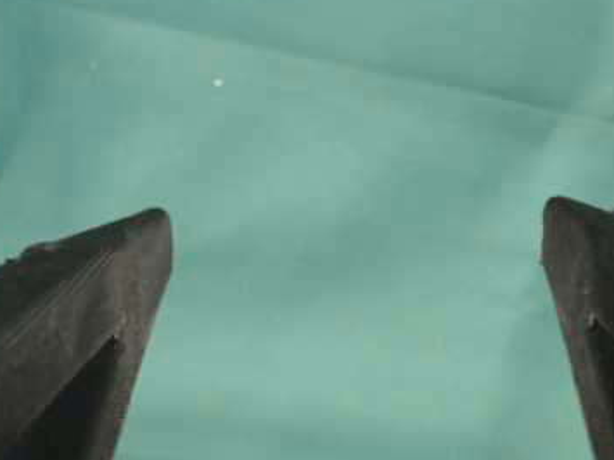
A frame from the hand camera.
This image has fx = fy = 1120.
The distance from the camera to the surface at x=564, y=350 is 48 centimetres.
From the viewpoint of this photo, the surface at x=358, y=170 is 46 centimetres away.
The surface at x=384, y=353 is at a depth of 49 centimetres.
